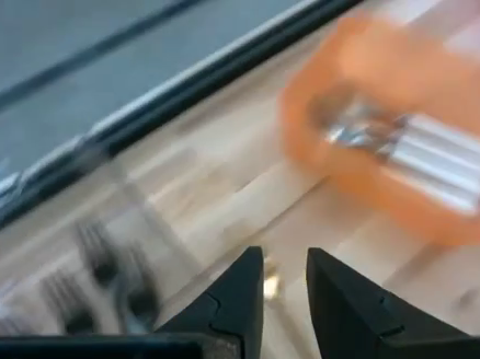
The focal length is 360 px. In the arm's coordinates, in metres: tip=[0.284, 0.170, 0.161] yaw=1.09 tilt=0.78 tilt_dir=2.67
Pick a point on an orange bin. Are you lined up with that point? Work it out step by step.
Orange bin: pixel (397, 66)
Where the gripper would land if lowered straight down: (270, 322)
Error right in the image: about 0.118 m
Error up in the image: about 0.211 m
Image right, in the arm's axes = (cos(yaw), sin(yaw)) = (cos(1.09), sin(1.09)) = (0.462, 0.887)
Image up, in the arm's axes = (-sin(yaw), cos(yaw)) = (-0.887, 0.462)
Move = error right * image right + error up * image up = 0.118 * (0.462, 0.887) + 0.211 * (-0.887, 0.462) = (-0.133, 0.202) m
Goal = tip + move = (0.284, 0.170) + (-0.133, 0.202) = (0.151, 0.372) m
Length of the move = sqrt((-0.133)^2 + 0.202^2) = 0.242 m
Lined up (within 0.02 m)? 0.242 >= 0.02, so no
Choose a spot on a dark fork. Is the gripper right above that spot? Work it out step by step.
Dark fork: pixel (66, 297)
Where the gripper would land if lowered straight down: (270, 322)
Error right in the image: about -0.156 m
Error up in the image: about 0.019 m
Image right, in the arm's axes = (cos(yaw), sin(yaw)) = (cos(1.09), sin(1.09)) = (0.462, 0.887)
Image up, in the arm's axes = (-sin(yaw), cos(yaw)) = (-0.887, 0.462)
Move = error right * image right + error up * image up = -0.156 * (0.462, 0.887) + 0.019 * (-0.887, 0.462) = (-0.089, -0.130) m
Goal = tip + move = (0.284, 0.170) + (-0.089, -0.130) = (0.195, 0.040) m
Length of the move = sqrt((-0.089)^2 + (-0.130)^2) = 0.158 m
Lined up (within 0.02 m)? 0.158 >= 0.02, so no
